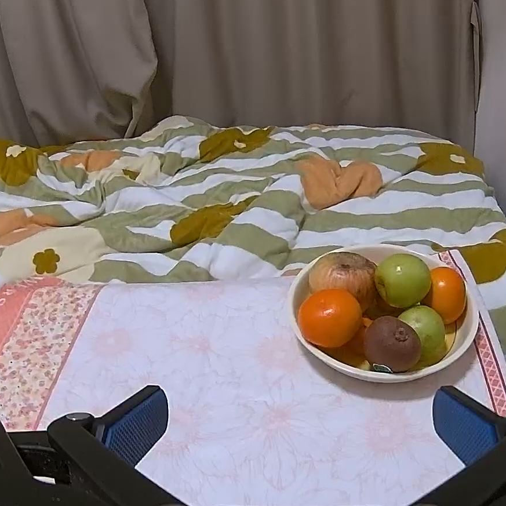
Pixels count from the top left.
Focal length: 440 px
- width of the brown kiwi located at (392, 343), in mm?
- 52 millimeters.
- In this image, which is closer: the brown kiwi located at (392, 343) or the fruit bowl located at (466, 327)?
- The brown kiwi.
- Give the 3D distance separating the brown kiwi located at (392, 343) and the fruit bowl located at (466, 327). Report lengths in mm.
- 111 millimeters.
